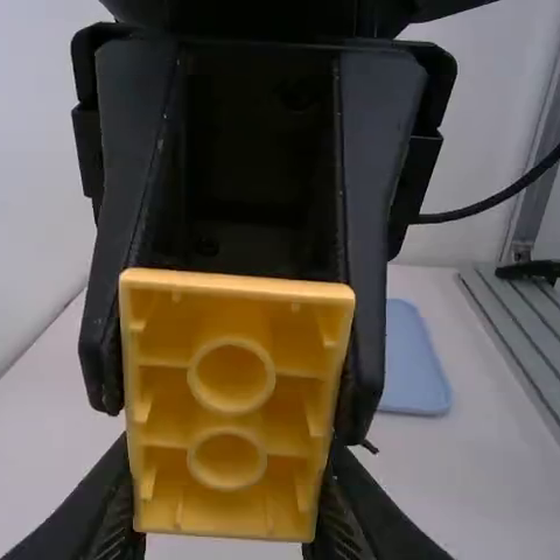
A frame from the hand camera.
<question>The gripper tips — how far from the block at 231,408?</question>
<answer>Approx. 1.1 inches.</answer>
